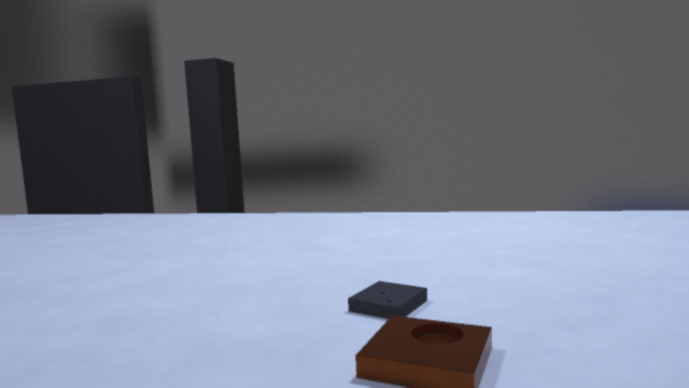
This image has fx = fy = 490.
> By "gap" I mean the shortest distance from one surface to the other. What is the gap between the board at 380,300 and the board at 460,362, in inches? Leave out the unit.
1.2
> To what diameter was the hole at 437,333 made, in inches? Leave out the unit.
1.5
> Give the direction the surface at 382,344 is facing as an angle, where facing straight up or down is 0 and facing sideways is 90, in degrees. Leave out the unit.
0
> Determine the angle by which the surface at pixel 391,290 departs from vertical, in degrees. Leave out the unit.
90
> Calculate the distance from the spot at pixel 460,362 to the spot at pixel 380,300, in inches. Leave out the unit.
5.7
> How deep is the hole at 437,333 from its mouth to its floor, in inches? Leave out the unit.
0.3
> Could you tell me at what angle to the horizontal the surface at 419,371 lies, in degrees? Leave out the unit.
89
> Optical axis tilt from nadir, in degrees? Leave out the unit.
83
